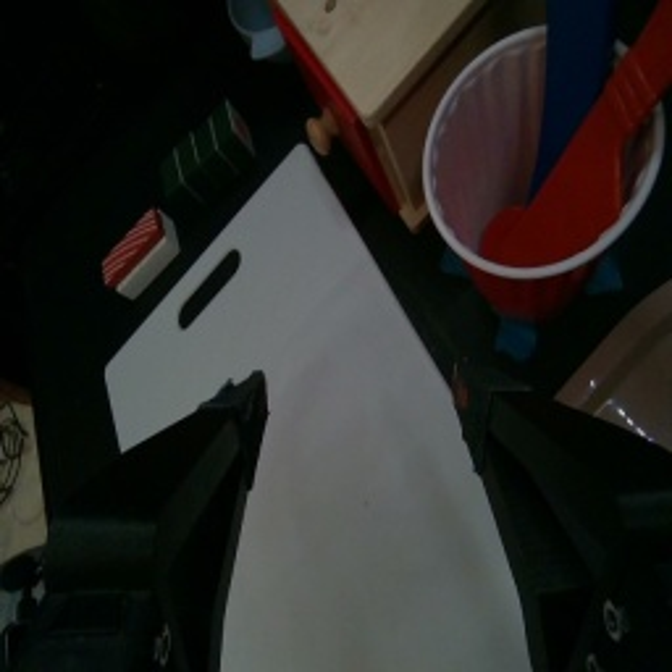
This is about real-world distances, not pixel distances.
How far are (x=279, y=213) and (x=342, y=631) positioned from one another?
27.3cm

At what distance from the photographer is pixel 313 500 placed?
1.029 feet

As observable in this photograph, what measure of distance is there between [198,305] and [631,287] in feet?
1.181

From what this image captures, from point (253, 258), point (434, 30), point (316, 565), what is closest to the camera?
point (434, 30)

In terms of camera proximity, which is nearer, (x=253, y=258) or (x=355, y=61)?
(x=355, y=61)

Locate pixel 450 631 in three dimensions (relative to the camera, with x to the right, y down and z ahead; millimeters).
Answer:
(71, 137, 254)

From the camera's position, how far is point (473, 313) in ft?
0.989

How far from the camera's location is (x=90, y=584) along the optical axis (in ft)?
0.195

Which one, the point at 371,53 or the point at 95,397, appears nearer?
the point at 371,53

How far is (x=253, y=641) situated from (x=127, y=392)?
23.1 centimetres

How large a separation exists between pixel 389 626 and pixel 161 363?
0.929 feet

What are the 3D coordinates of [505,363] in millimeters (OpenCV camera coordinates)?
(118, 14, 285)

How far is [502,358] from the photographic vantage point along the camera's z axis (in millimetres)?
286

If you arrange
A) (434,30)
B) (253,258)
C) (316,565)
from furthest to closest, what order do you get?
1. (253,258)
2. (316,565)
3. (434,30)

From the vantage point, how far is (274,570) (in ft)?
1.026

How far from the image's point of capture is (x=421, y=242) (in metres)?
0.334

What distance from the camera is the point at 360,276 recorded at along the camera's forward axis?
0.344m

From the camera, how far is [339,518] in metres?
0.301

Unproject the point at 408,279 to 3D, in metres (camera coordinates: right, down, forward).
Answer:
(0.058, -0.035, 0.330)

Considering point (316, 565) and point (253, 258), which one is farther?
point (253, 258)

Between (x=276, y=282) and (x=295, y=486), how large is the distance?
0.456ft

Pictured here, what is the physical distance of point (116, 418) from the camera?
1.374 feet

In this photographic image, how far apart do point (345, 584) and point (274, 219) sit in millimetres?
250
